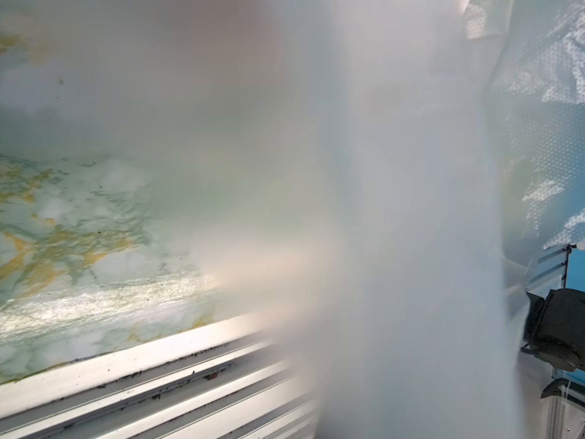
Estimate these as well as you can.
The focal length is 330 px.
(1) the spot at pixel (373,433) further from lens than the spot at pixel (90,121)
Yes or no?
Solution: no
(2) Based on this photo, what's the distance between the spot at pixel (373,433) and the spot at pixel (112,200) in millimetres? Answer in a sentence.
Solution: A string stretched from the spot at pixel (373,433) to the spot at pixel (112,200) would measure 196 mm.
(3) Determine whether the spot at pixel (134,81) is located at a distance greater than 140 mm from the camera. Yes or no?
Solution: yes
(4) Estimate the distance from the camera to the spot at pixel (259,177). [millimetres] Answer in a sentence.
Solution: Judging by eye, the spot at pixel (259,177) is 259 mm from the camera.
